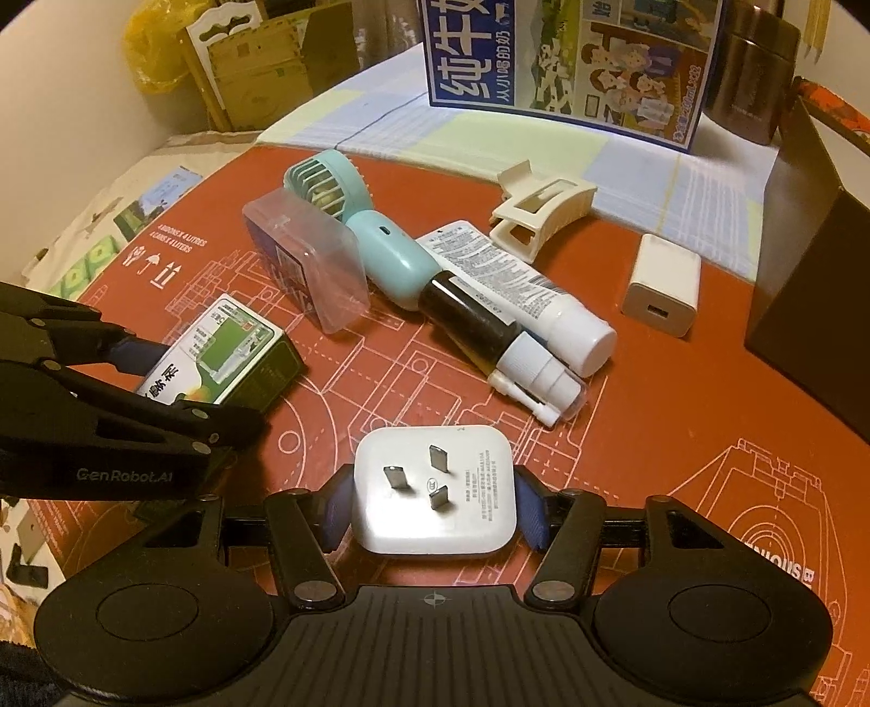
Question: Should a rope on the white tube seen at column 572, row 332 be pulled leftwards to centre it in the frame?
Answer: Yes

Question: To centre the white tube in a zoomed-in view, which direction should the image itself be dragged, right or left?
Answer: Left

